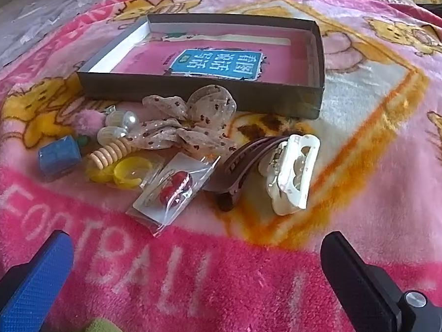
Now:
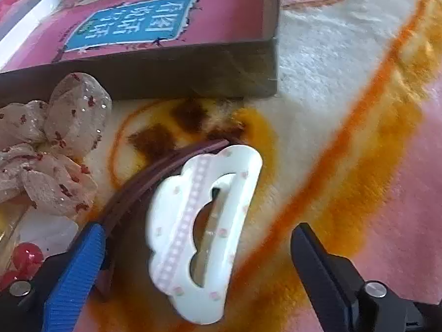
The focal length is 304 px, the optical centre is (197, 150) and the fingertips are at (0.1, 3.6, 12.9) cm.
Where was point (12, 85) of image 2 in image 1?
[129, 84]
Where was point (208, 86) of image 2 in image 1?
[282, 108]
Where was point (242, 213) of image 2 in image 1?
[313, 163]
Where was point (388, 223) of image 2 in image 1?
[376, 179]
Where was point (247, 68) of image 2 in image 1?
[306, 100]
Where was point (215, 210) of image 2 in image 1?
[303, 159]
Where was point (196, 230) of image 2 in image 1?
[295, 167]
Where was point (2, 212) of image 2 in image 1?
[150, 157]
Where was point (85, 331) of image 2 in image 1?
[215, 226]
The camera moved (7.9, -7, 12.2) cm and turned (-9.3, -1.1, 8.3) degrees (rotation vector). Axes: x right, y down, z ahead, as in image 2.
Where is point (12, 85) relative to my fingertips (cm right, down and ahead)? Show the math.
Match in image 1: (129, 84)
Lens distortion: too large to triangulate
Depth ≈ 20.5 cm
Right of the camera ≈ -14.7 cm
Down from the camera ≈ -5.2 cm
From the fingertips = (right, down, depth) − fingertips = (-14.7, -5.2, 20.5) − (0.1, 3.6, 12.9) = (-14.8, -8.8, 7.6) cm
If I closed now, would that point be between the fingertips? no
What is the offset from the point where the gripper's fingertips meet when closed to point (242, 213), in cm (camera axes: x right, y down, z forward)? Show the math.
Match in image 1: (313, 163)
Lens distortion: small
Without the rotation = (313, 163) rotated by (9.3, 1.1, -8.3) degrees = (318, 96)
Disparity in y = 96 − 213 = -117 px
Pixels from centre = 96 − 150 = -54 px
Depth = (focal length × move down − pixels from centre × move ahead) / disparity = (304 × (-7) − (-54) × 12.2) / (-117) = (-2128 − (-658.8)) / (-117) = -1469.2 / (-117) = 12.6 cm
Right of the camera = (x − centre x) × depth / focal length = (242 − 197) × 12.6 / 304 = 1.9 cm
Down from the camera = (y − centre y) × depth / focal length = (213 − 150) × 12.6 / 304 = 2.6 cm
From the fingertips = (right, down, depth) − fingertips = (1.9, 2.6, 12.6) − (0.1, 3.6, 12.9) = (1.8, -1.0, -0.3) cm
If I closed now, would that point be between the fingertips? maybe
